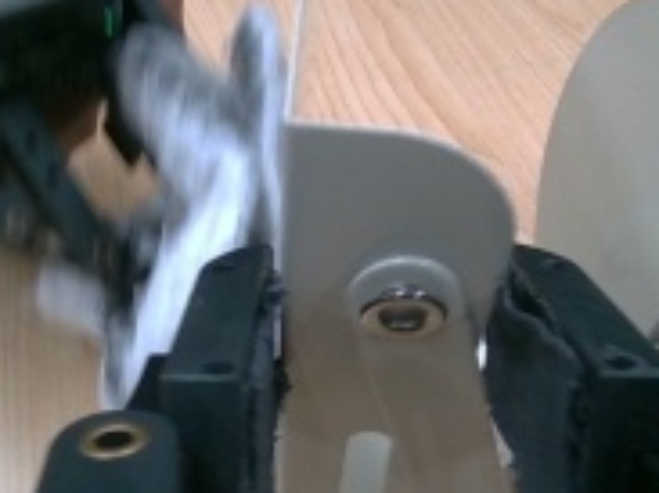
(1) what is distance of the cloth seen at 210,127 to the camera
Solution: 195 mm
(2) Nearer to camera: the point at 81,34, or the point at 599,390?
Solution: the point at 599,390
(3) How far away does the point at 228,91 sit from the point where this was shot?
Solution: 202 mm
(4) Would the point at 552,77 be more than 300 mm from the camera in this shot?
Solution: yes
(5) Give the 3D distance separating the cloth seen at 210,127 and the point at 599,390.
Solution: 143 mm
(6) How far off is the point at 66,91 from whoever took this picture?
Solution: 206 mm
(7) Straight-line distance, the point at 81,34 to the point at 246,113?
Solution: 46 mm
